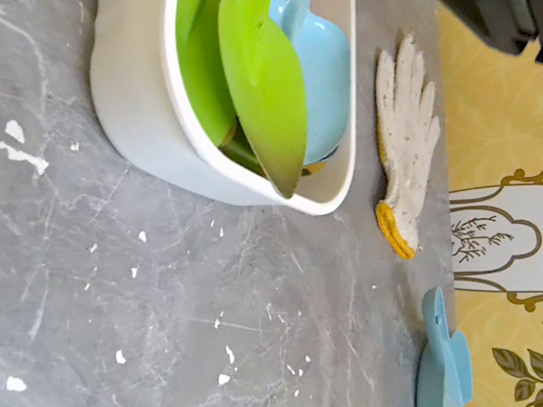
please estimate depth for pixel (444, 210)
approximately 27.6 in
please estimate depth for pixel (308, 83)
approximately 12.9 in
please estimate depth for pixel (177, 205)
approximately 11.7 in
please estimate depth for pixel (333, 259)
approximately 17.6 in
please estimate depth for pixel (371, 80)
approximately 21.7 in
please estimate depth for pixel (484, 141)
approximately 30.7 in
